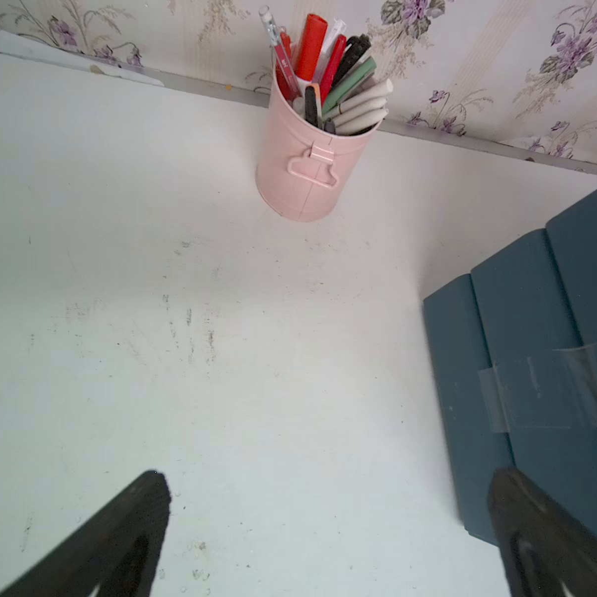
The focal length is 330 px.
**Question:** how should the end effector move to reach the pink pen cup at 305,162, relative to itself
Answer in a sentence.
**Answer:** Using the gripper's own axes, the move from the fingertips to the pink pen cup at 305,162 is 22 mm left, 54 mm up and 231 mm forward.

